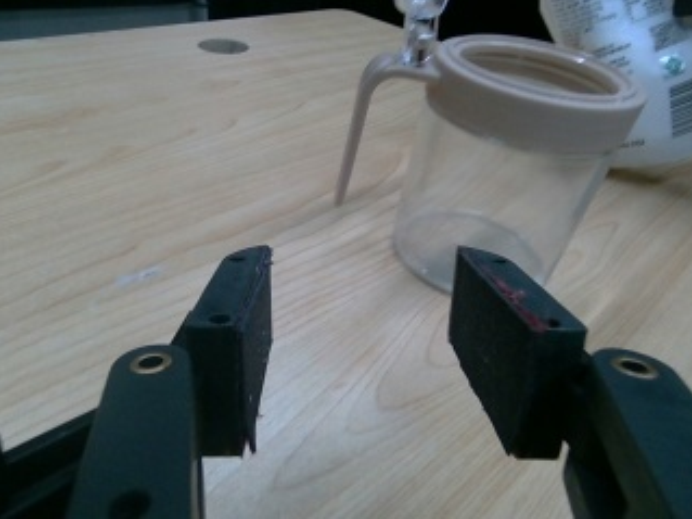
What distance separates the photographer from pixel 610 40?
285 mm

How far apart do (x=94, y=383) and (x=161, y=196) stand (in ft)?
0.387

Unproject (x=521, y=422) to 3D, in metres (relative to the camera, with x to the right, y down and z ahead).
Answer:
(0.028, 0.026, 0.077)

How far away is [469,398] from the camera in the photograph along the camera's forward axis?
17.4 centimetres

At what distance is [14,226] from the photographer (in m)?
0.211

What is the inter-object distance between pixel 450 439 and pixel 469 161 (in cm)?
10.0

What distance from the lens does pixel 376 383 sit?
0.568 ft

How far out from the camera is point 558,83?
0.678 feet

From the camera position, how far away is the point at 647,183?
0.337 meters

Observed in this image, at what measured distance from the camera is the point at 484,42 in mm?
207

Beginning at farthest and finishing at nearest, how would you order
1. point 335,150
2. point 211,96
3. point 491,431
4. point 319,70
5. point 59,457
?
1. point 319,70
2. point 211,96
3. point 335,150
4. point 491,431
5. point 59,457

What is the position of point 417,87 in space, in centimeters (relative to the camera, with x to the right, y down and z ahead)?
(6.4, -15.5, 42.9)

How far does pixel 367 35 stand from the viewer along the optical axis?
0.549 m

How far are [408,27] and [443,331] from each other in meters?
0.119

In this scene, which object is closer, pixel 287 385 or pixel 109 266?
pixel 287 385

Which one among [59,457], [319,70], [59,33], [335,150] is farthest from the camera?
[59,33]

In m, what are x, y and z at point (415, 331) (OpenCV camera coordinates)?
(0.028, 0.029, 0.196)

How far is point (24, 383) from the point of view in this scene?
0.498 feet

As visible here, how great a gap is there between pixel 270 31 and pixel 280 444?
486 millimetres

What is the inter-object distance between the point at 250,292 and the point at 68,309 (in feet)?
0.437

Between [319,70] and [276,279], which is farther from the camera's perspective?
[319,70]

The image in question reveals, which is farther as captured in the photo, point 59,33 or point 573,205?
point 59,33

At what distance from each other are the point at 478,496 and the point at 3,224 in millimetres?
229
